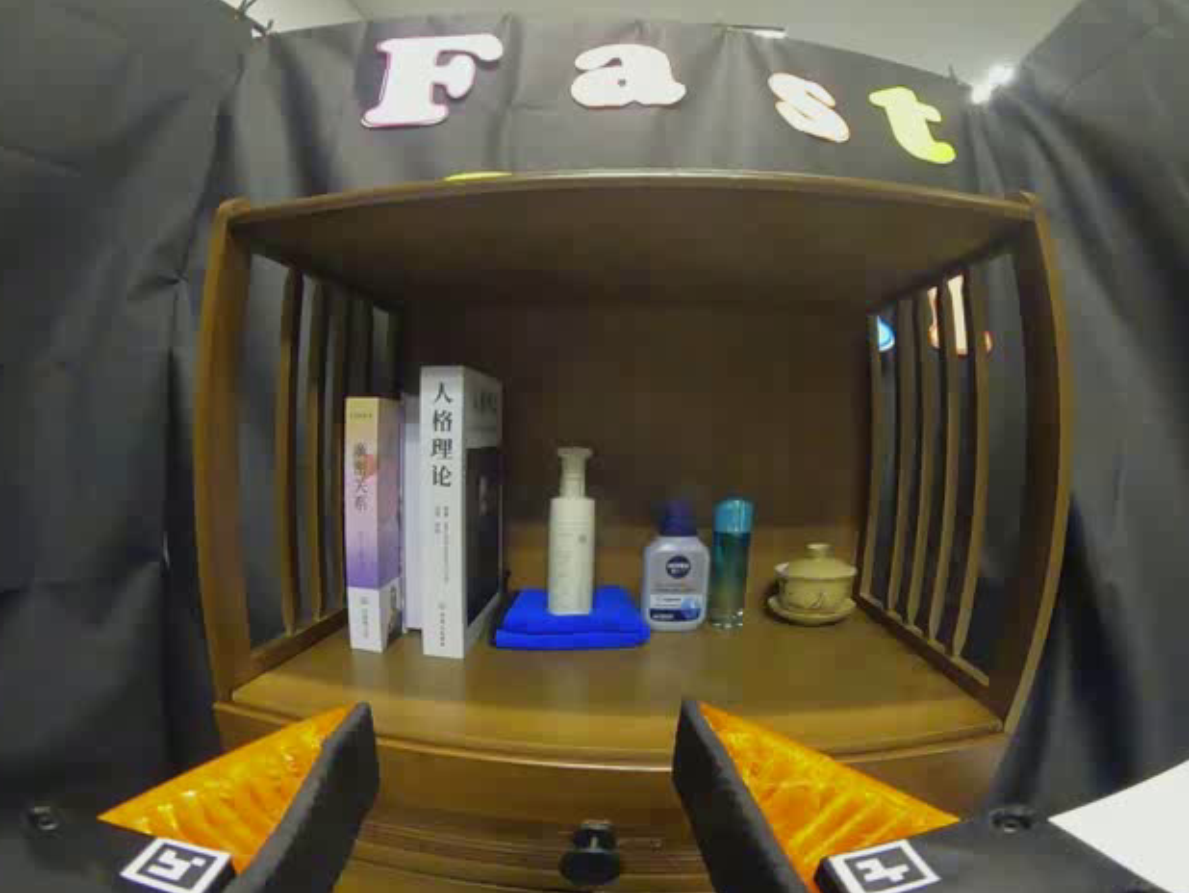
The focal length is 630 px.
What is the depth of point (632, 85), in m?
1.036
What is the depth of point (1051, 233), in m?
0.289
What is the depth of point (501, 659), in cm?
51.9
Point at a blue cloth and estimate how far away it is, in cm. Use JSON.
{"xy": [531, 628], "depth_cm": 55.0}
